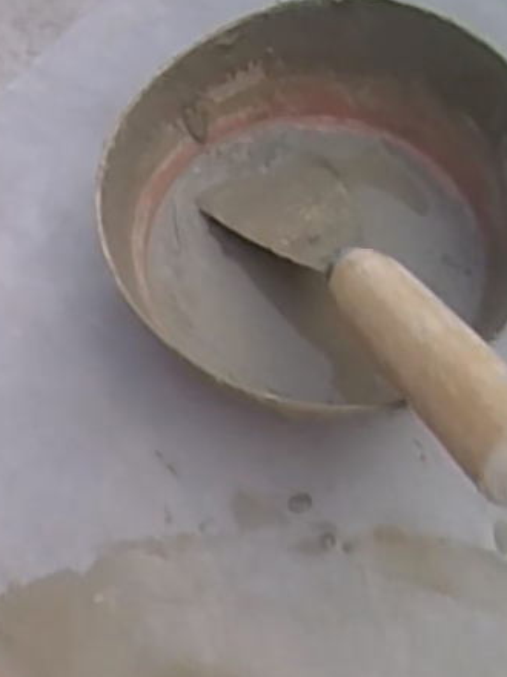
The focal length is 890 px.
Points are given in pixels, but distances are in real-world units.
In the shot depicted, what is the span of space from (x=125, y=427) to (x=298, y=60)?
0.19 metres

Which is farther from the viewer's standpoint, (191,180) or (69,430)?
(191,180)

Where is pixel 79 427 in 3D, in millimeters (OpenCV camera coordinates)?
(-75, 38, 387)

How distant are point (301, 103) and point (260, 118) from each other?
0.073 feet

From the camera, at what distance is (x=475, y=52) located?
0.38 m

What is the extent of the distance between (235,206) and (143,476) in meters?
0.13

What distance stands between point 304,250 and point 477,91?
0.356ft

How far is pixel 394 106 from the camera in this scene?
1.410 ft

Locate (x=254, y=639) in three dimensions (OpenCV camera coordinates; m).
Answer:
(0.000, 0.117, 0.353)

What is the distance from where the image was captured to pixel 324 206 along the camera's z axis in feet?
1.33

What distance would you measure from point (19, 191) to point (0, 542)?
0.17 m

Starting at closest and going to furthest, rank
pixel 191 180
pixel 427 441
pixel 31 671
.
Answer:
pixel 31 671
pixel 427 441
pixel 191 180

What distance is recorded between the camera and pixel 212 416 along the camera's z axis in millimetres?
389

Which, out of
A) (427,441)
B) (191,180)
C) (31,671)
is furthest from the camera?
(191,180)

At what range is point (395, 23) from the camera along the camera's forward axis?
0.40m

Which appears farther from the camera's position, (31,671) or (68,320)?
(68,320)

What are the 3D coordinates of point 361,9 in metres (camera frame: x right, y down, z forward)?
(0.050, -0.151, 0.398)

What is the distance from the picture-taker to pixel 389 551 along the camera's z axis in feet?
1.20

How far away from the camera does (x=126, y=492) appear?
0.38m

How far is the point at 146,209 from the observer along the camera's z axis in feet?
1.36

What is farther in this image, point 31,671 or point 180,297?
point 180,297

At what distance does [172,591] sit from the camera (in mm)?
360

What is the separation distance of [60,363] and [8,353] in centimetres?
2.5
